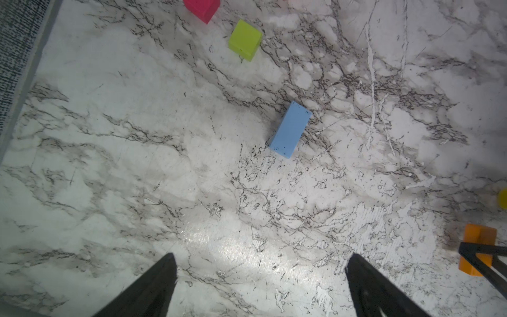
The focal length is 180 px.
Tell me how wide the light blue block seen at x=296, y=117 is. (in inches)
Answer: 1.1 inches.
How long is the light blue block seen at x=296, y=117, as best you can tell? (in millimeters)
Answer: 61 millimeters.
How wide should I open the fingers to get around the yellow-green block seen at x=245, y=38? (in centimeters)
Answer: 3.3 centimeters.
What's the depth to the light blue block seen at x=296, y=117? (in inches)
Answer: 8.6 inches.
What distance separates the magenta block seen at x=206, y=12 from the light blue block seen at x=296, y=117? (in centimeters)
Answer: 15.5 centimeters.
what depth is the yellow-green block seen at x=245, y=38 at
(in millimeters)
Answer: 209 millimeters.
